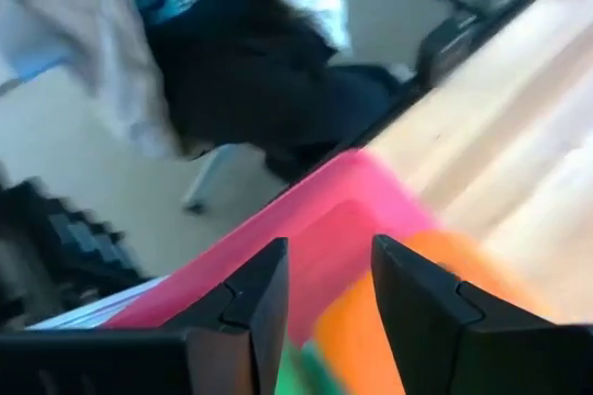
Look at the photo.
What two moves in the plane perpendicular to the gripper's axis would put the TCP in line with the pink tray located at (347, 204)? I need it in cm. You'd move 3.0 cm right and 7.0 cm down.
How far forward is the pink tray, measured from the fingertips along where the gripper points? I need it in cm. Around 21.4 cm forward.
